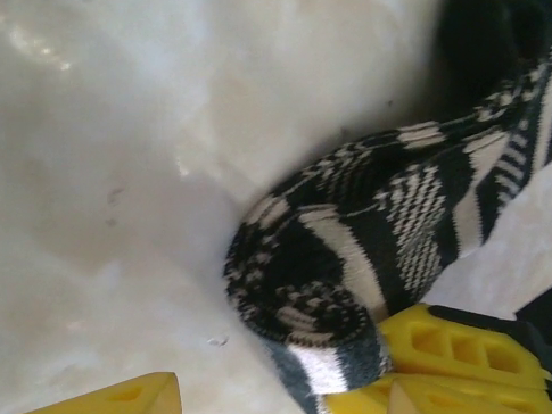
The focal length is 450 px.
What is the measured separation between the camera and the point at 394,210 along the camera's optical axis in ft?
0.392

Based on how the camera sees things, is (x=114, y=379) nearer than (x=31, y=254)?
No

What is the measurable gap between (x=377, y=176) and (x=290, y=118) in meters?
0.028

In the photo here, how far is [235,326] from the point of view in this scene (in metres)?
0.130

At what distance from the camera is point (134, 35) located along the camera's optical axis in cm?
8.2

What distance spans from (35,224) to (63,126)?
20 millimetres

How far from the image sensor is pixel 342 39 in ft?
0.360

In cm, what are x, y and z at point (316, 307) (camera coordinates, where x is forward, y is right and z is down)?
(11.0, 1.0, 2.5)

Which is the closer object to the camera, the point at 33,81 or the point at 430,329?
the point at 33,81

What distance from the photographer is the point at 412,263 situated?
141 millimetres

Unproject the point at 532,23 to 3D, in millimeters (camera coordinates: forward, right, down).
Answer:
(121, 68, -49)

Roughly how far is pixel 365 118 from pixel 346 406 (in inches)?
3.35

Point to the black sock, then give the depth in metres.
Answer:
(323, 278), 0.120 metres

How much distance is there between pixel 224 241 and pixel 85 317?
1.45 inches

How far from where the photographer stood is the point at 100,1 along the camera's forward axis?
7.7 cm

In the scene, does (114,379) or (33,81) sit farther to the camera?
(114,379)

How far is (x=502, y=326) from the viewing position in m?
0.148

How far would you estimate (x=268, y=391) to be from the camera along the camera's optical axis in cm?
15.5
